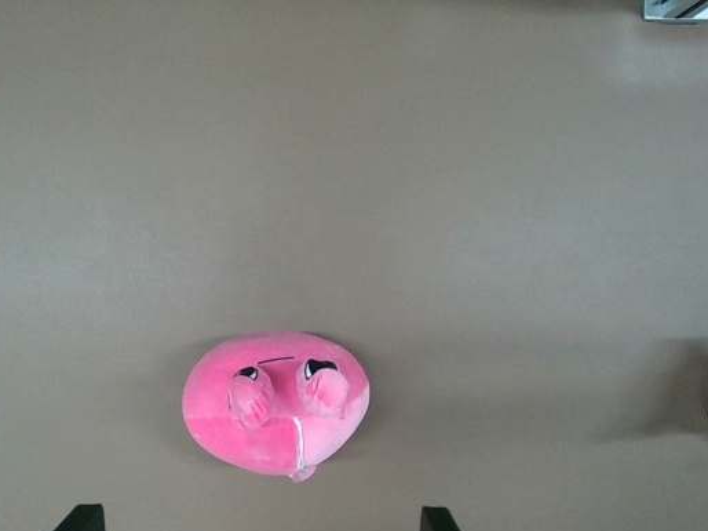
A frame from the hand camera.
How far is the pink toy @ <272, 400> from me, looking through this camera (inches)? 17.7 in.
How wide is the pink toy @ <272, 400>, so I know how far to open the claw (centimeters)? 17.0 cm.
